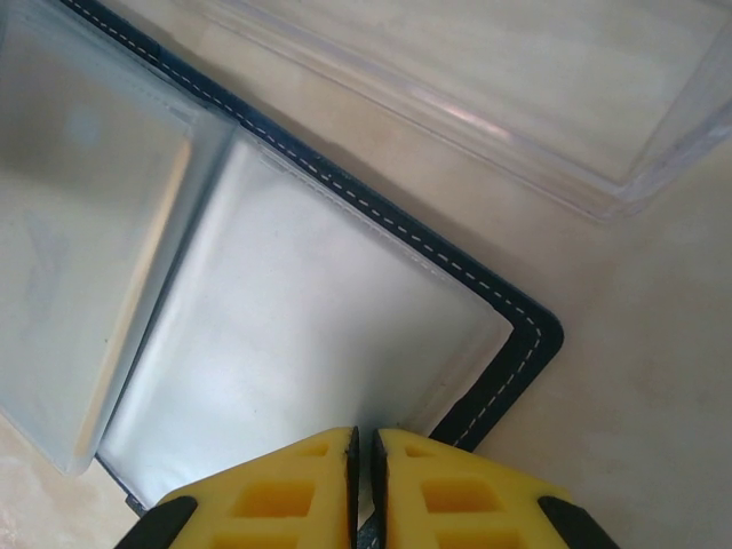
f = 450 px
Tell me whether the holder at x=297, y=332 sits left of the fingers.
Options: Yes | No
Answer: Yes
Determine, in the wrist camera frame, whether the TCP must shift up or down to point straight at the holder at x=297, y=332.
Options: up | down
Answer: up
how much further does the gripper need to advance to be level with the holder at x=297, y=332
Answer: 13 millimeters
